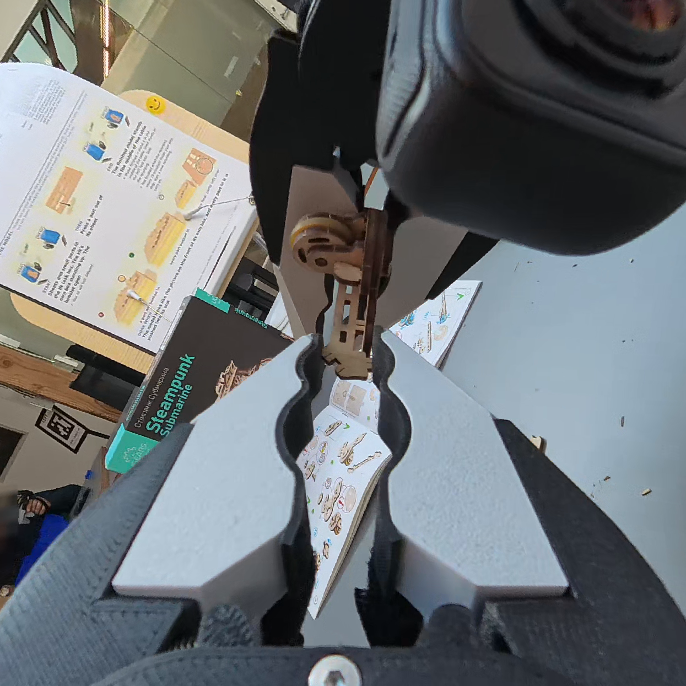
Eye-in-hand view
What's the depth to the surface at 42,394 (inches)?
98.5
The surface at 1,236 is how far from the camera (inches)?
22.4
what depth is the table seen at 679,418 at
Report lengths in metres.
0.202
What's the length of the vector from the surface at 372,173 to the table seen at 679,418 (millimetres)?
514
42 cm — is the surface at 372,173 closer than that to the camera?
No
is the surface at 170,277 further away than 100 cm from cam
No
